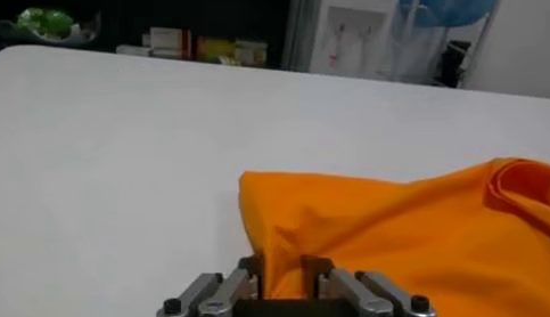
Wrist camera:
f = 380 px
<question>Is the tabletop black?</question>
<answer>No, it's white.</answer>
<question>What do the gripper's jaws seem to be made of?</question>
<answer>They seem to be made of metal with some black parts.</answer>
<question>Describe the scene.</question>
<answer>A gripper at the bottom of the view is at the edge of a piece of orange fabric lying on a white table. The rest of the tabletop is mostly bare. Behind it are a dark shelf with boxes and a green item, and something blue at the top right.</answer>
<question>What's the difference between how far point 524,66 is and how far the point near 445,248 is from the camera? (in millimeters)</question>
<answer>1832 mm.</answer>
